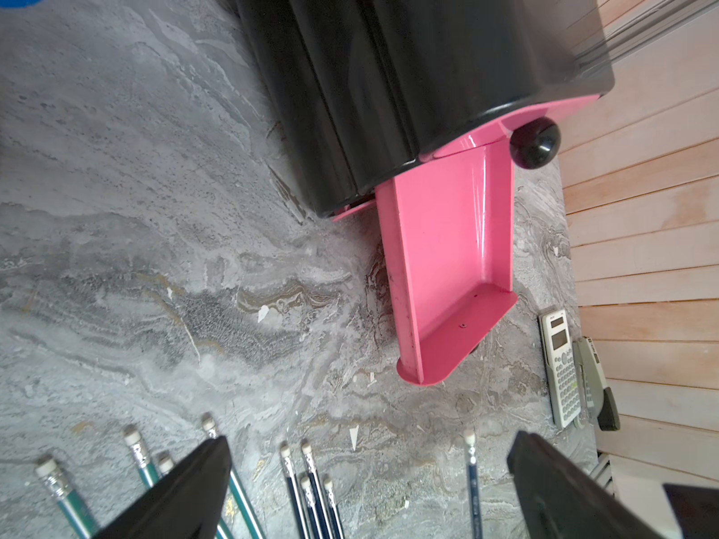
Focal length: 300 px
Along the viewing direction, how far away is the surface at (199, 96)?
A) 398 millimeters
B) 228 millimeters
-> B) 228 millimeters
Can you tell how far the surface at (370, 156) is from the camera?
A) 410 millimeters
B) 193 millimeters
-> B) 193 millimeters
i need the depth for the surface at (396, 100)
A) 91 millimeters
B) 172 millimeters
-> B) 172 millimeters
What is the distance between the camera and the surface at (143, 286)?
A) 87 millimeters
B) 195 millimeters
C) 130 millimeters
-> B) 195 millimeters
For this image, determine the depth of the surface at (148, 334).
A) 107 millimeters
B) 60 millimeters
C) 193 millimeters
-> C) 193 millimeters
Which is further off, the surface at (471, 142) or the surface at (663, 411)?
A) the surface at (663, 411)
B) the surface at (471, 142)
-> A) the surface at (663, 411)
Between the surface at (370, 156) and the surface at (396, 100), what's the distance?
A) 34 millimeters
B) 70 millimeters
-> A) 34 millimeters
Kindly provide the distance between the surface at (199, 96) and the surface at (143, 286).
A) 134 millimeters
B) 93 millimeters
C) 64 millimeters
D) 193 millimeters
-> A) 134 millimeters
